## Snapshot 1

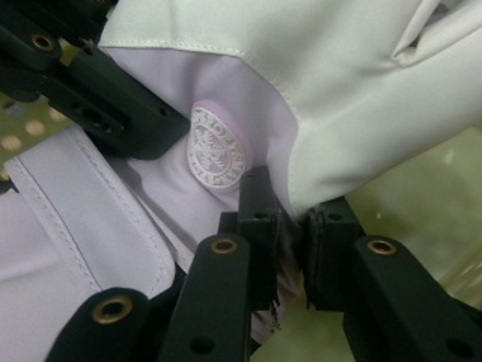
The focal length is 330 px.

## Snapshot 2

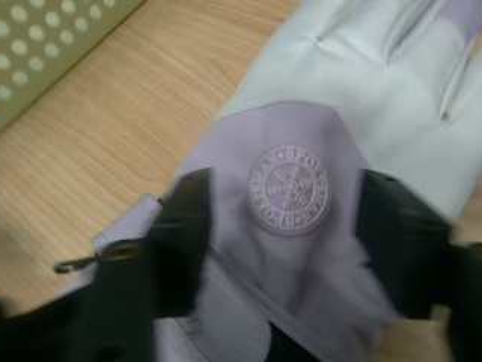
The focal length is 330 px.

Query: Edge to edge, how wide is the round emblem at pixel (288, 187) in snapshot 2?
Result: 2.7 centimetres.
